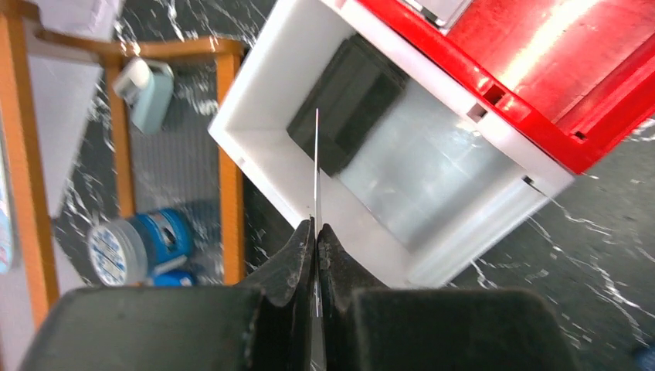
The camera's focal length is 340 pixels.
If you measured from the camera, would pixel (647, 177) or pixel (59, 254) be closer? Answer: pixel (647, 177)
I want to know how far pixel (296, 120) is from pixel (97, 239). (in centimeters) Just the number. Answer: 21.7
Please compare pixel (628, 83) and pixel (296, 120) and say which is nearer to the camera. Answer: pixel (628, 83)
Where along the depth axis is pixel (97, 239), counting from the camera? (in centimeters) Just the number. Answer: 30.7
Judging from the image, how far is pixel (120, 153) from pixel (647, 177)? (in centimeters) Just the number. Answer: 46.0
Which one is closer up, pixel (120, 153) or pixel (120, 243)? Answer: pixel (120, 243)
